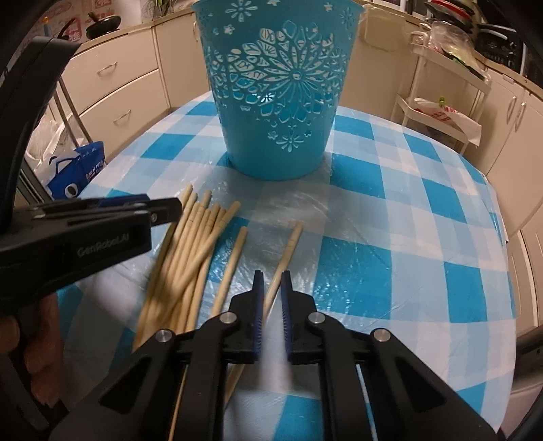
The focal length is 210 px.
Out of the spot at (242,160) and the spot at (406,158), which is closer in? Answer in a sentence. The spot at (242,160) sits closer.
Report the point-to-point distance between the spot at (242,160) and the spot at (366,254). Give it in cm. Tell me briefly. About 12.9 centimetres, straight-line.
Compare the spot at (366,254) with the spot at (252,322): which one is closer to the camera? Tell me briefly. The spot at (252,322).
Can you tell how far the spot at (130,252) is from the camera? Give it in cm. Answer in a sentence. The spot at (130,252) sits about 9.2 centimetres away.
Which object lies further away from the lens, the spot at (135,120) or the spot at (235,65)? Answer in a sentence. The spot at (135,120), it's more distant.
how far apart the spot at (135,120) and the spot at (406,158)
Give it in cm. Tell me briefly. Close to 137.4 centimetres.
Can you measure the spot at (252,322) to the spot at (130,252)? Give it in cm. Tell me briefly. Estimated: 7.3 centimetres.
